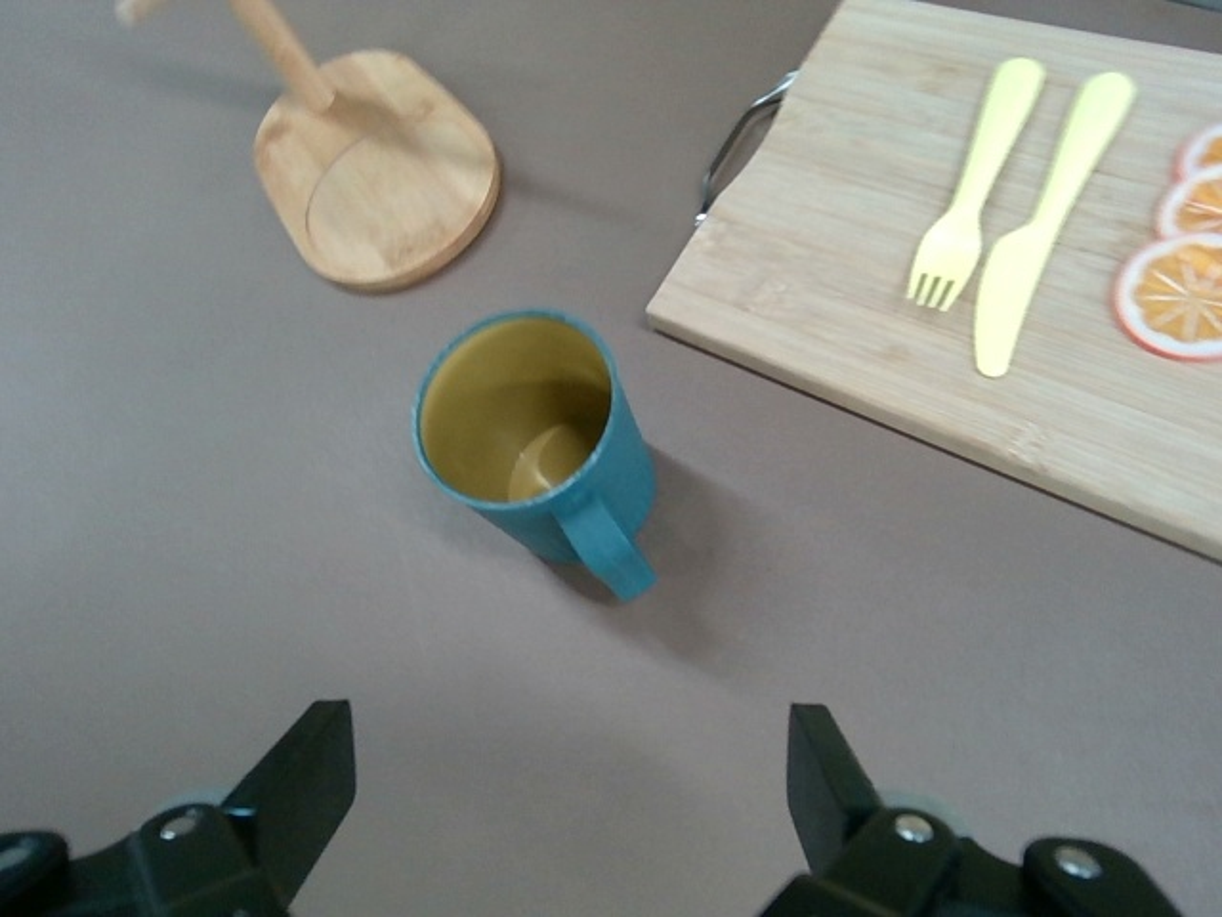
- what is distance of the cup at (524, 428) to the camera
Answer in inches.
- Around 14 in
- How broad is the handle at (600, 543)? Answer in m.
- Around 0.02 m
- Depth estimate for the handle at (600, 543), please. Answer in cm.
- Around 27 cm
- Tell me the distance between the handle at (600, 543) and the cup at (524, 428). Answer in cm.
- Around 11 cm
